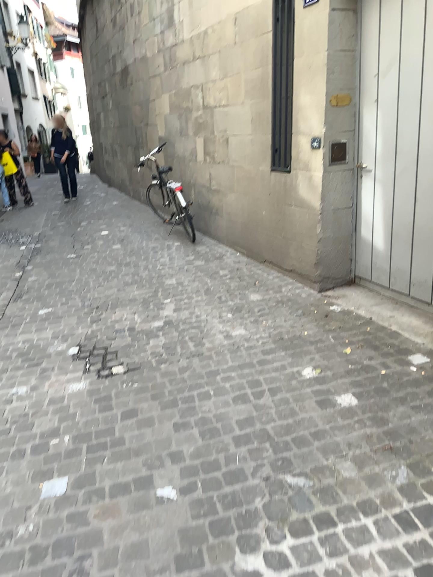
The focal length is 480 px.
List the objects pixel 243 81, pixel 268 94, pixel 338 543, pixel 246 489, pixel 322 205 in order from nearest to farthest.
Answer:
pixel 338 543 < pixel 246 489 < pixel 322 205 < pixel 268 94 < pixel 243 81

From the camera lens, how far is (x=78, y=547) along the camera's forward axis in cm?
177

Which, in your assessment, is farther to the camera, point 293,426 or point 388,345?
point 388,345

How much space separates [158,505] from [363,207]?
282cm

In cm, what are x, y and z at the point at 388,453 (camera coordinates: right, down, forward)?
(76, 75, 211)

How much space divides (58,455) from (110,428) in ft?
0.92

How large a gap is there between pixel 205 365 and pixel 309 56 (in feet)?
8.16

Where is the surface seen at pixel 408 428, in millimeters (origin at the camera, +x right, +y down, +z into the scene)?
(907, 688, 2256)

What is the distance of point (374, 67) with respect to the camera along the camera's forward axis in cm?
343

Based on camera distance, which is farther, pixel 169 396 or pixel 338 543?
pixel 169 396

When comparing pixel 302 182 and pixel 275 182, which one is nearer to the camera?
pixel 302 182

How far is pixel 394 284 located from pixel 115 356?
214cm

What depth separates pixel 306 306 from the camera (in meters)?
3.79

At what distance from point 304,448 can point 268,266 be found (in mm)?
2817

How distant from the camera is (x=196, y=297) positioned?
417cm

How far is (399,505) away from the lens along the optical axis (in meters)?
1.84

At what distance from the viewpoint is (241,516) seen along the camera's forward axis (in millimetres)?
1857

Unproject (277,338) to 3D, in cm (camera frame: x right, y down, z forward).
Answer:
(43, 38, 330)

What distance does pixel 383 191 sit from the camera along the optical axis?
357cm

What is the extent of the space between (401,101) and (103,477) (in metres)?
2.94

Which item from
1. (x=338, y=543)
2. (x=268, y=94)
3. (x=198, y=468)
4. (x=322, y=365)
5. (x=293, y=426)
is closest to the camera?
(x=338, y=543)

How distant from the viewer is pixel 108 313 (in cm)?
401

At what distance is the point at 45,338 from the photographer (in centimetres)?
367
